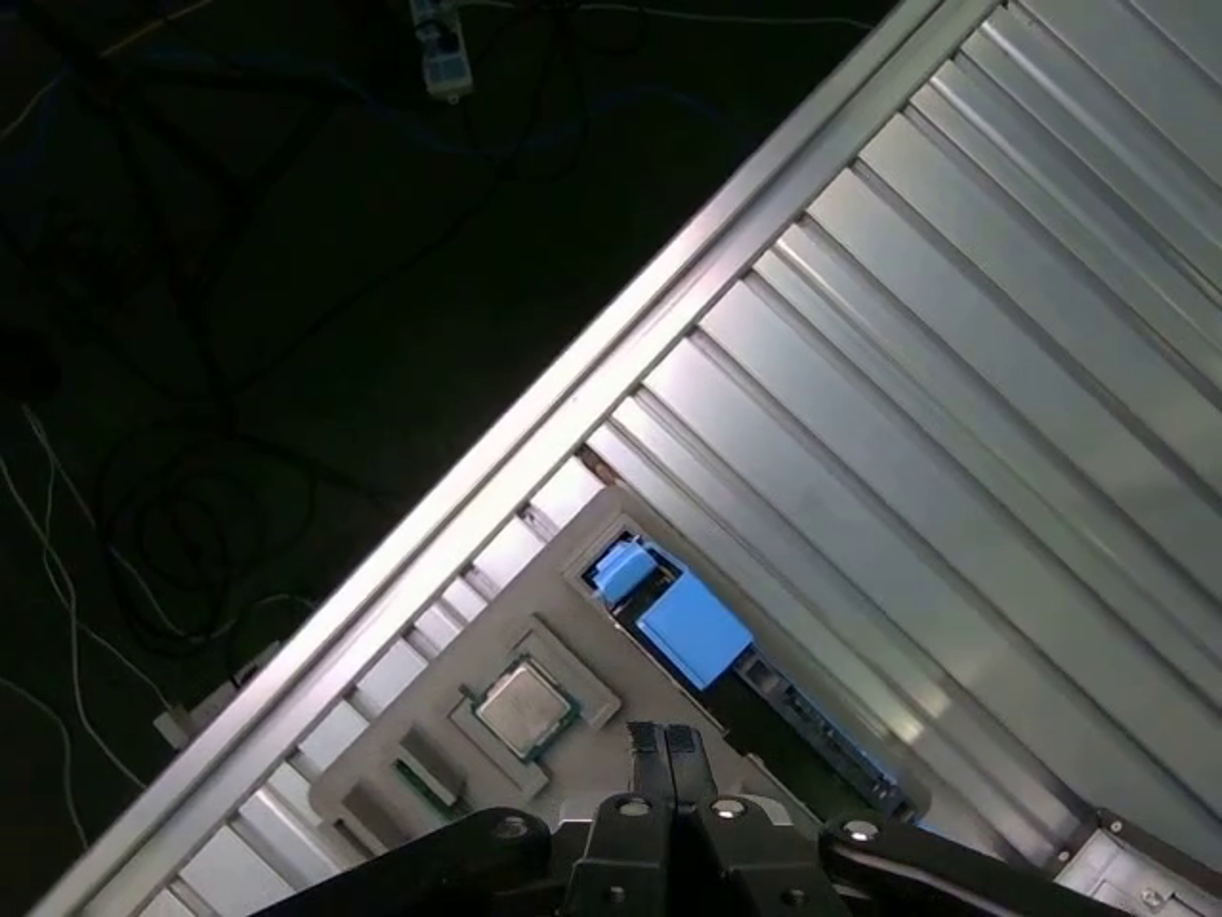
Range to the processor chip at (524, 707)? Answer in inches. Approx. 13 in
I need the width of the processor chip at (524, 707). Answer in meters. Approx. 0.04 m
